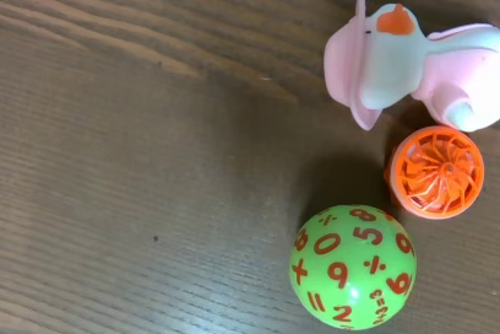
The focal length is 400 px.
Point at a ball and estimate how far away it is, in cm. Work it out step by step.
Pixel: (352, 254)
Opposite edges: (291, 267), (416, 267)
Apparent span = 416 - 291 = 125 px
Real span ~ 6.0 cm
Depth = focal length * real span / apparent span = 400 * 6.0 / 125 = 19.2 cm
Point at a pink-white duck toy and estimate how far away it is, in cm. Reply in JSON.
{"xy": [457, 68], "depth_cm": 19.6}
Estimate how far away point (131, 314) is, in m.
0.251
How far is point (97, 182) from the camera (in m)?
0.248
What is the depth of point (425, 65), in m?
0.201
